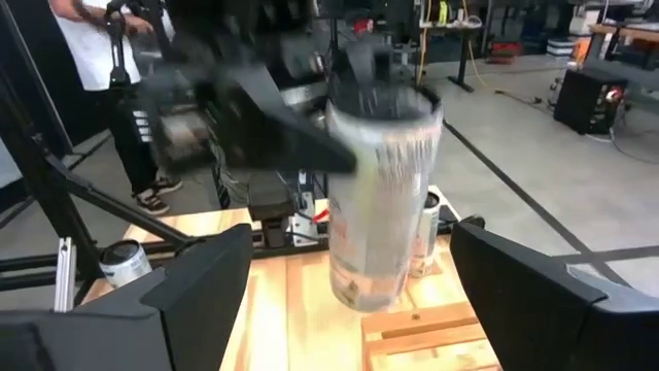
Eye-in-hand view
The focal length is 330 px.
the surface at (549, 181) z-depth: 236.1 cm
the can at (381, 196) depth: 17.0 cm
distance from camera to the surface at (145, 290): 6.3 cm
the surface at (145, 290) to the can at (381, 196) dist: 12.5 cm
the surface at (478, 105) depth value: 384.8 cm
estimated depth of the surface at (533, 295): 7.1 cm
the surface at (656, 148) depth from viewpoint: 264.0 cm
the surface at (381, 247)-to-surface at (334, 326) depth gap: 34.3 cm
